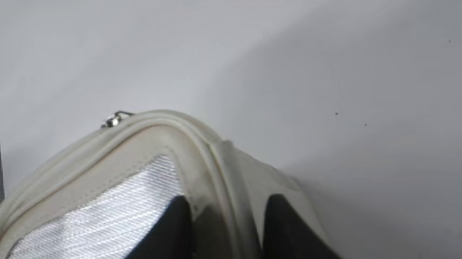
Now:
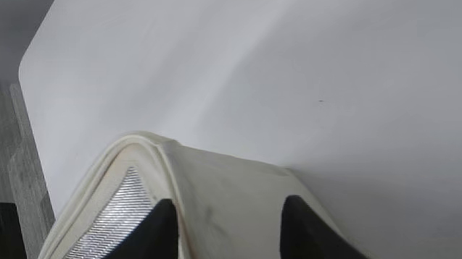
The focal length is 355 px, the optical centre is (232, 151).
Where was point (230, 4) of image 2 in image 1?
out of view
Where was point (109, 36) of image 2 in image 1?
out of view
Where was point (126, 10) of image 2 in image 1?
out of view
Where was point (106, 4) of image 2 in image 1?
out of view
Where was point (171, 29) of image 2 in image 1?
out of view
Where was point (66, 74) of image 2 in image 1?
out of view
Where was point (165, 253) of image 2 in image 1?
on the gripper
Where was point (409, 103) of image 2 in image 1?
out of view
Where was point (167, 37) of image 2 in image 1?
out of view
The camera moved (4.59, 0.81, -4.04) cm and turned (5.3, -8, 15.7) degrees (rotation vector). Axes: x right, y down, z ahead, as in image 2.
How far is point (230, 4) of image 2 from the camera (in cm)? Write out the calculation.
Match in image 1: out of view, so can't triangulate
Depth by eye ~ 31.1 cm
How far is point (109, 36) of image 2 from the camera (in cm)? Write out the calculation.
Match in image 1: out of view, so can't triangulate
Depth by eye ~ 42.7 cm
